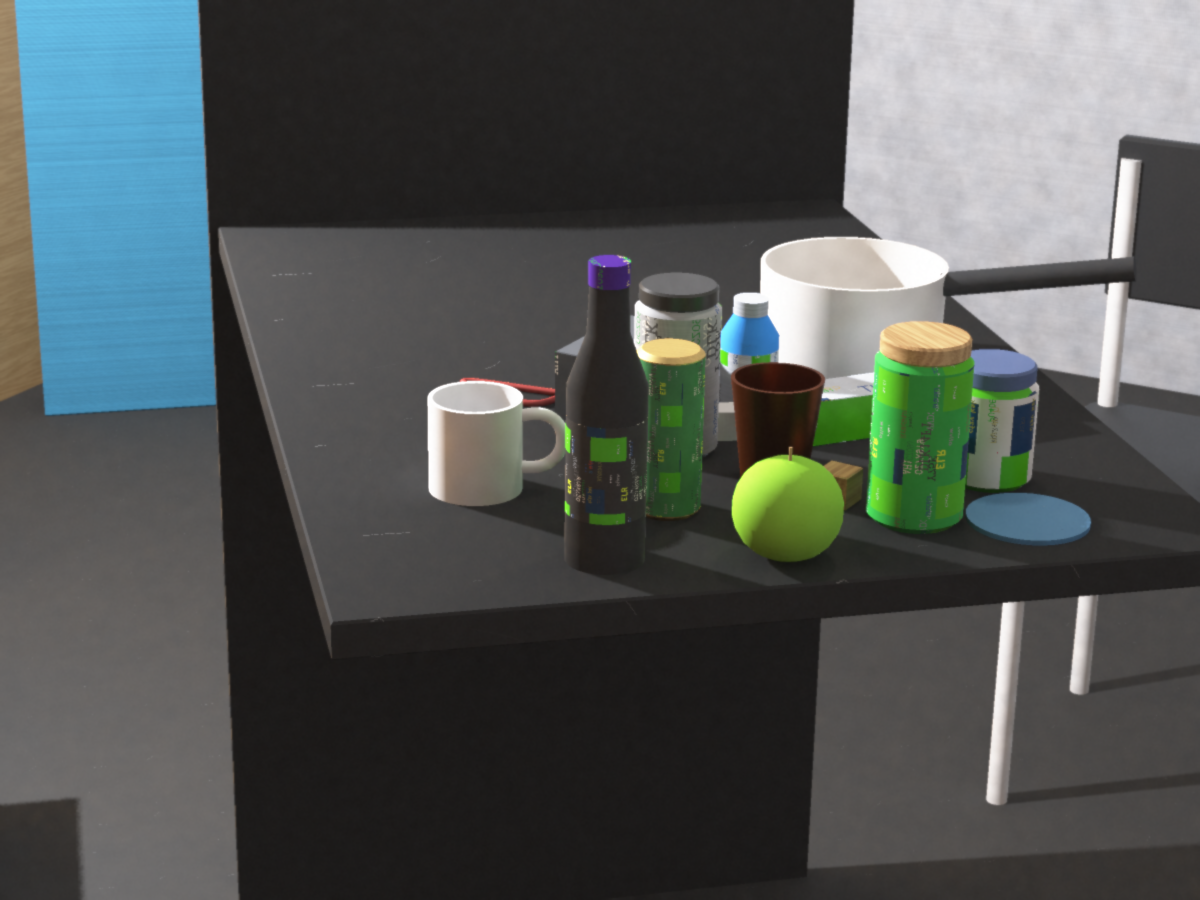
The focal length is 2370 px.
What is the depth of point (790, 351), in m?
2.137
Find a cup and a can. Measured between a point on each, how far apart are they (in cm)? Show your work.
Cup: at (775, 410), depth ≈ 186.0 cm
Can: at (674, 427), depth ≈ 180.7 cm
Gap in the image plane ≈ 8.2 cm
Depth gap = 186.0 - 180.7 = 5.3 cm
Distance = sqrt(gap in the image plane^2 + depth gap^2) = sqrt(8.2^2 + 5.3^2) = 9.8 cm
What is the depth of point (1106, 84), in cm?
470.8
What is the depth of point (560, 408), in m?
2.006
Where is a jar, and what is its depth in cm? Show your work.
Position in the image: (1001, 421)
Opposite edges: (999, 492), (1006, 351)
Size in the image = sqrt((1006 - 999)^2 + (492 - 351)^2) = 141 px
True size ≈ 11.3 cm
Depth = focal length * true size / size in the image = 2370 * 11.3 / 141 = 189.9 cm
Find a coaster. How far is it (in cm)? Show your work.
Position in the image: (1028, 519)
Opposite edges: (966, 519), (1089, 519)
Size in the image = 1089 - 966 = 123 px
True size ≈ 9.6 cm
Depth = focal length * true size / size in the image = 2370 * 9.6 / 123 = 185.0 cm
